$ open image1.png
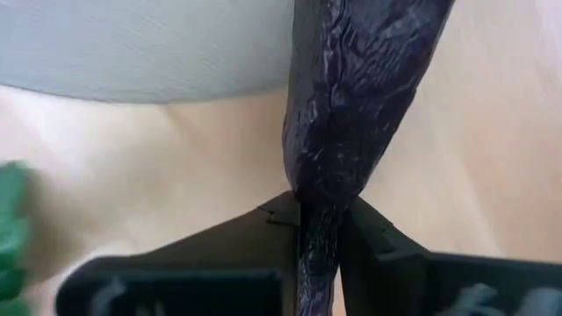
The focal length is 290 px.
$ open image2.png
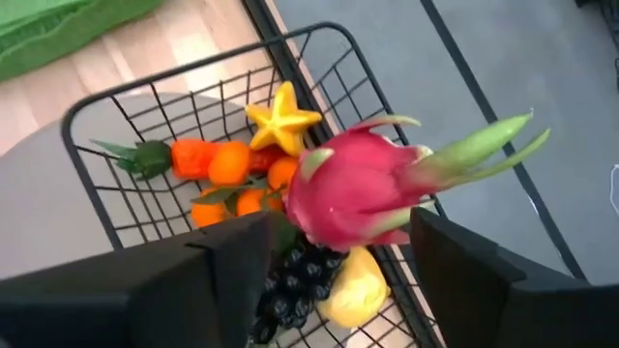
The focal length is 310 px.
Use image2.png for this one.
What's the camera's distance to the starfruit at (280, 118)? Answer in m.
0.249
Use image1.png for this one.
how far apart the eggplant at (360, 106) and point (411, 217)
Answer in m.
0.089
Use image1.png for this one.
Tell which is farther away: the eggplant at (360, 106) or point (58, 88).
point (58, 88)
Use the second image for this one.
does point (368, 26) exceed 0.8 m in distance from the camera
yes
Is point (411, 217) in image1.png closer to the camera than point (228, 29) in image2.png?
yes
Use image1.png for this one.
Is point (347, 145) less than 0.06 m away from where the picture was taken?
no
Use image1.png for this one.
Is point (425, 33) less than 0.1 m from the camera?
yes
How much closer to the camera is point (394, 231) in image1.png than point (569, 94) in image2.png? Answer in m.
1.527
